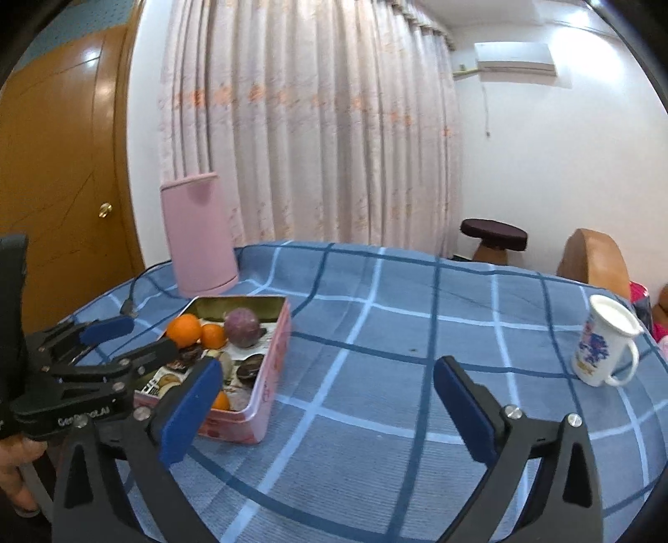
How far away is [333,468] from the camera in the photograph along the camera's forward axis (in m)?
0.170

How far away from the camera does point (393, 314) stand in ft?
1.230

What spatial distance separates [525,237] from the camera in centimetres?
152.1

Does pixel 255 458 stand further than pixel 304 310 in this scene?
No

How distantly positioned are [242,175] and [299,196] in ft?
1.103

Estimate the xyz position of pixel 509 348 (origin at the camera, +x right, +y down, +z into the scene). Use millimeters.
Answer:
(249, 85, 276)

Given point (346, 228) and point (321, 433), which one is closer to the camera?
point (321, 433)

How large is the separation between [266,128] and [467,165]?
2.049 metres

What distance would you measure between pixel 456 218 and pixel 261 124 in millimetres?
2049

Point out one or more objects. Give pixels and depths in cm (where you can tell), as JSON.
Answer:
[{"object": "purple round fruit", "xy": [242, 326], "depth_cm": 29.6}, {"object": "white printed mug", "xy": [601, 347]}, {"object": "pink tin tray", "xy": [274, 368], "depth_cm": 25.1}, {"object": "tall pink kettle", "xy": [201, 234], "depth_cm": 41.8}]

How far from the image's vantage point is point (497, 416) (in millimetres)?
62

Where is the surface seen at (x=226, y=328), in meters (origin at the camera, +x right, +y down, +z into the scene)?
(-0.124, 0.052, 0.300)

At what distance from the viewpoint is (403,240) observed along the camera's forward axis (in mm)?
1888

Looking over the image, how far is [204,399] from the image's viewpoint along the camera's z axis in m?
0.088

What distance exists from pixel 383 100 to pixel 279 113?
784mm

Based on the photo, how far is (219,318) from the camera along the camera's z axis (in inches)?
14.35

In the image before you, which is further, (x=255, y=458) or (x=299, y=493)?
(x=255, y=458)

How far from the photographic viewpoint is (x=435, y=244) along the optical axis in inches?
86.76
